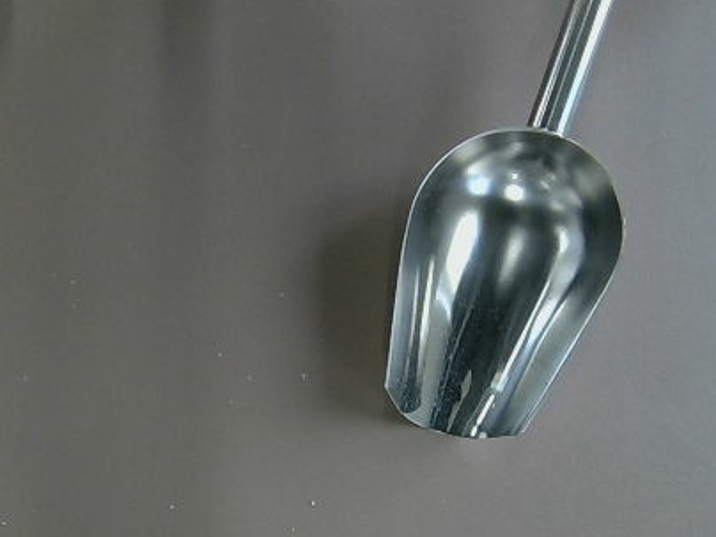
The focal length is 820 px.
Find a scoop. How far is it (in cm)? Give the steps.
Position in the image: (502, 275)
Endpoints: (442, 158), (618, 202)
Size in pixels = √((618 − 442)² + (202 − 158)²) = 181 px
Physical size ≈ 8.0 cm
Depth = focal length × physical size / size in pixels = 820 × 8.0 / 181 = 36.2 cm
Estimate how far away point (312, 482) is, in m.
0.409
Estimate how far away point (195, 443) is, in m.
0.411
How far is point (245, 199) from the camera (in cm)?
41.4
